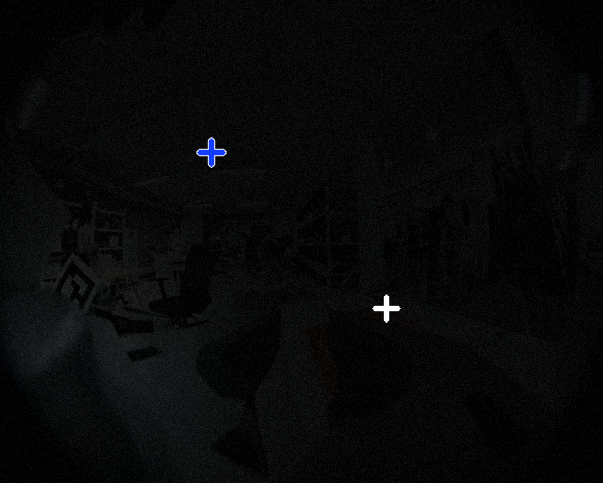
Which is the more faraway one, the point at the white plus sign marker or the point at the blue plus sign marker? the point at the blue plus sign marker
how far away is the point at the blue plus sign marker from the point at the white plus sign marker 369 centimetres
